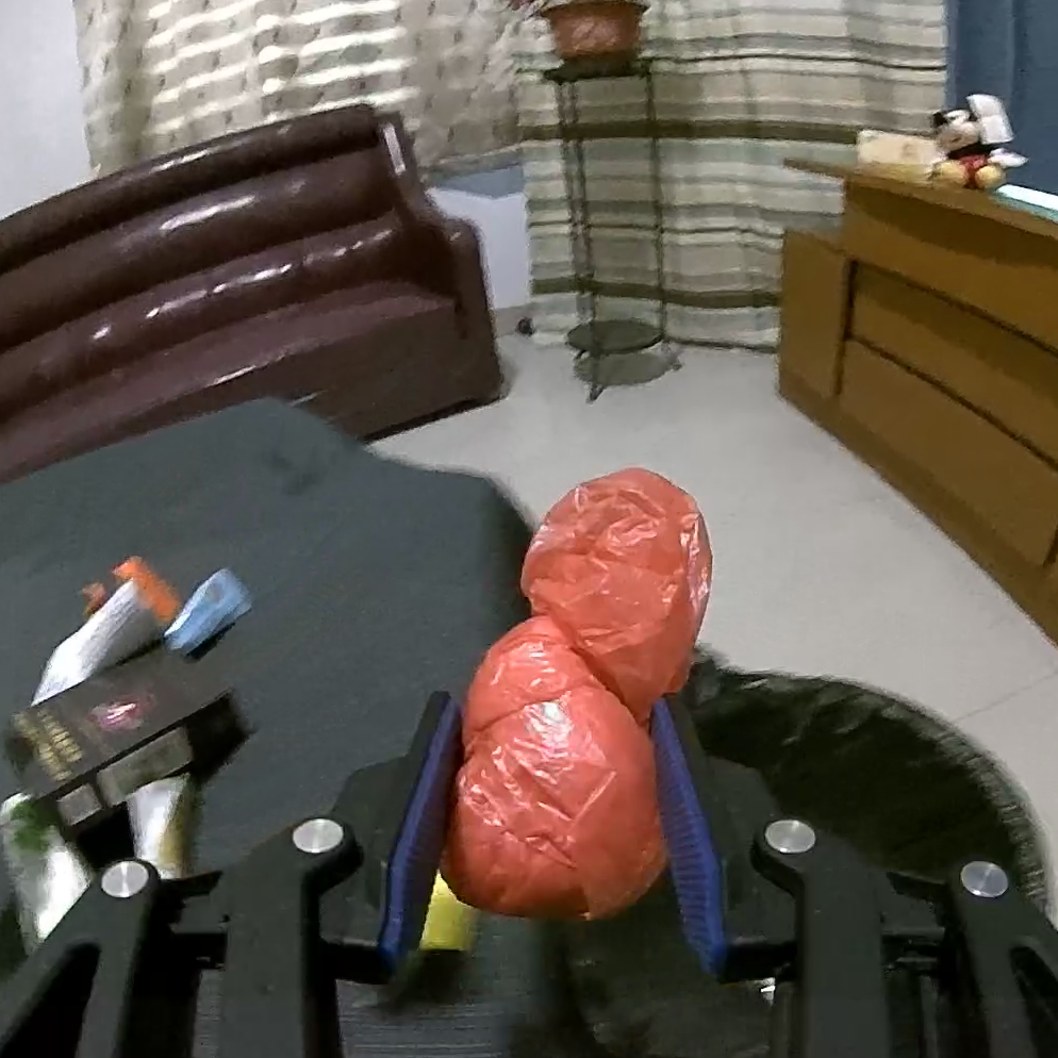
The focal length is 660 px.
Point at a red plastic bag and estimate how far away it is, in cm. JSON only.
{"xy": [621, 559], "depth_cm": 12.0}
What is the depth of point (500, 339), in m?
2.16
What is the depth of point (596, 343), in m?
1.71
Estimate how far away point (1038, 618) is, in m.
0.87
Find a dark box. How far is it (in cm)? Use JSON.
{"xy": [153, 717], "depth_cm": 18.0}
